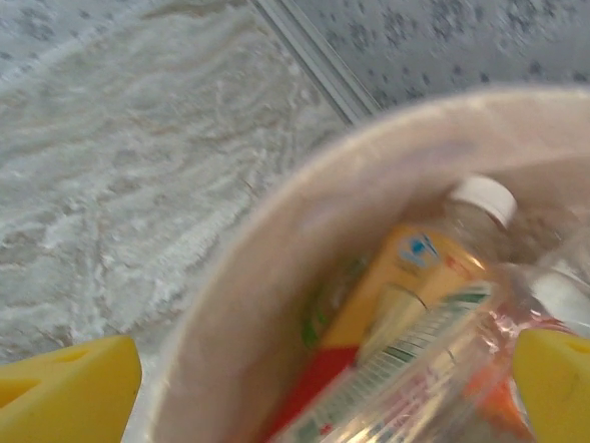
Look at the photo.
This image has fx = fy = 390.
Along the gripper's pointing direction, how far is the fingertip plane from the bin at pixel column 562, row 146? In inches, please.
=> approximately 3.1 inches
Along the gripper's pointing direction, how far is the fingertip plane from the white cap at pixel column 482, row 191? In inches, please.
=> approximately 3.9 inches
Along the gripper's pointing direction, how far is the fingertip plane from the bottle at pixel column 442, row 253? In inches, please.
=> approximately 2.5 inches
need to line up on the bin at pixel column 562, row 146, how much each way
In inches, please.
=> right: 3.7 inches and up: 1.0 inches
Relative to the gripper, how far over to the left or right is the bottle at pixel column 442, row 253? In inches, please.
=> right: 1.9 inches
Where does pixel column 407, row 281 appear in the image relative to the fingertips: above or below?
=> above
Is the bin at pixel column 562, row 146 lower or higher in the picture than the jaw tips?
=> higher
